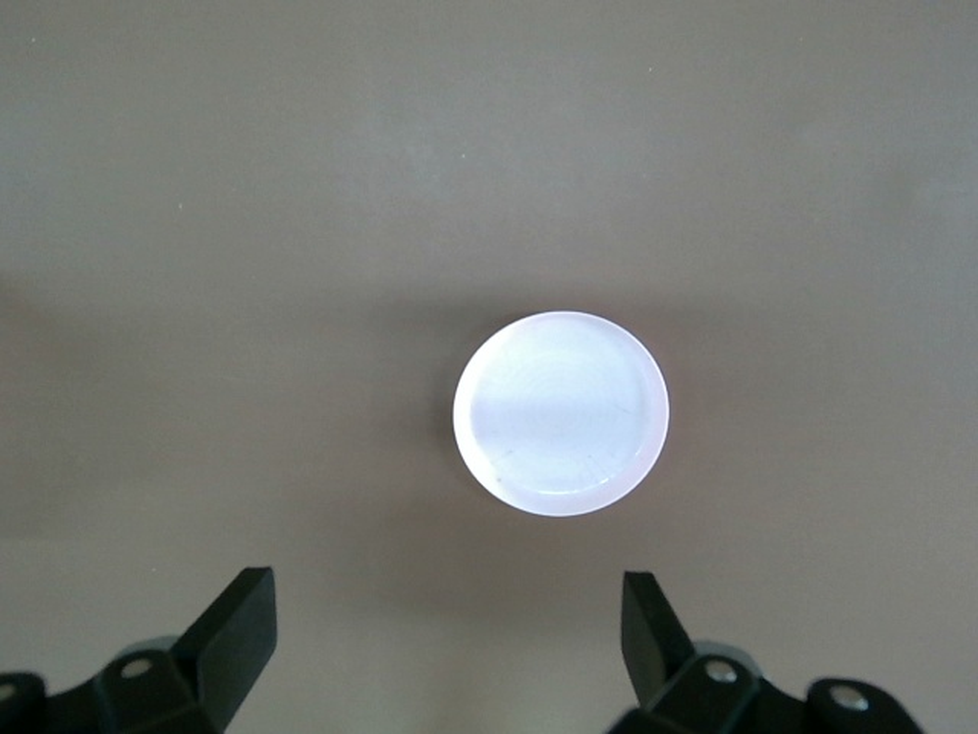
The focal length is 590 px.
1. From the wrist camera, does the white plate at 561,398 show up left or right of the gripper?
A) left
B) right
B)
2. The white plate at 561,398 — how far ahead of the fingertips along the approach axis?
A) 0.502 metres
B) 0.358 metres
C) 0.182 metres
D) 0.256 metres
B)
